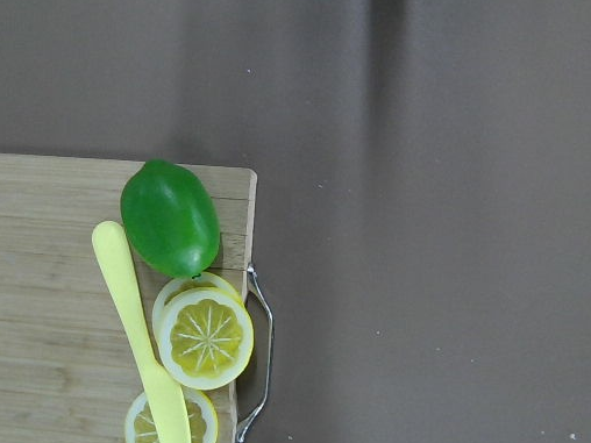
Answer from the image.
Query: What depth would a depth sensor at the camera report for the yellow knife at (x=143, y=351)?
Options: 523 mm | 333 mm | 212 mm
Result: 333 mm
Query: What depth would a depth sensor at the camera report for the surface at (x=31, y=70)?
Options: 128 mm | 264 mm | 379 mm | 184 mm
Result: 379 mm
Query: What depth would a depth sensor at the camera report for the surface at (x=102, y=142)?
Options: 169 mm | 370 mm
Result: 370 mm
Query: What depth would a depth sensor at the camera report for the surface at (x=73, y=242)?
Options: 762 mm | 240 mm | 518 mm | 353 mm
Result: 353 mm
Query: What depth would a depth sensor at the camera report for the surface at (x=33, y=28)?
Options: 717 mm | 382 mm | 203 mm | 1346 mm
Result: 382 mm
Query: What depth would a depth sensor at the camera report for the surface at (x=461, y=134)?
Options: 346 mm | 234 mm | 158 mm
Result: 346 mm
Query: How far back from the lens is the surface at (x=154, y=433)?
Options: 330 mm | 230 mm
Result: 330 mm
